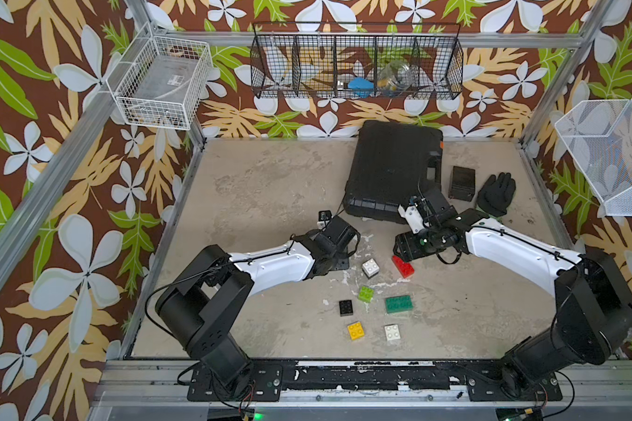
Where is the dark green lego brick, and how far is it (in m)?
(397, 303), 0.855 m
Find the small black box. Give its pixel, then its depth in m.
(462, 187), 1.046 m
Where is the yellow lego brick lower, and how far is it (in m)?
(356, 330), 0.812 m
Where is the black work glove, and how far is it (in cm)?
(494, 197), 105.7 cm
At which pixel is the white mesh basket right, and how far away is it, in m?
(615, 145), 0.849 m
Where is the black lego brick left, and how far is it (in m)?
(345, 306), 0.844 m
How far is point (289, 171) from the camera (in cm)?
114.0
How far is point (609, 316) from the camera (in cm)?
45.7
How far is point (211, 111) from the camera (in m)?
1.174
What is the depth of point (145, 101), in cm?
76.5
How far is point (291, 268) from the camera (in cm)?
58.7
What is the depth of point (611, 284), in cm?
46.3
